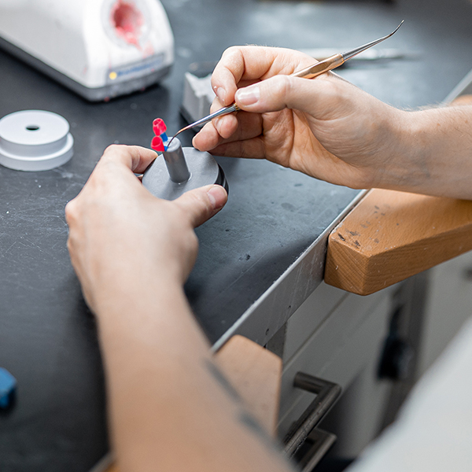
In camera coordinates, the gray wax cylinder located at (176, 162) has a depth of 47 cm.
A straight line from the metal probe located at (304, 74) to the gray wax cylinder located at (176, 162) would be 10 cm long.
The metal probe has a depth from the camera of 49 cm.
